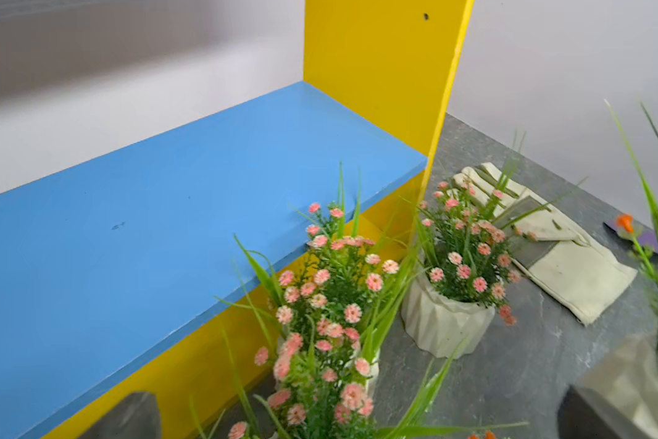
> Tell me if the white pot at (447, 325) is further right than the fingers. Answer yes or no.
yes
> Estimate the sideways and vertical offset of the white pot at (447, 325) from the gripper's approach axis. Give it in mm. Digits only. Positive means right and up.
[91, -205]
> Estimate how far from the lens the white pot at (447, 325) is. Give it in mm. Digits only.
394
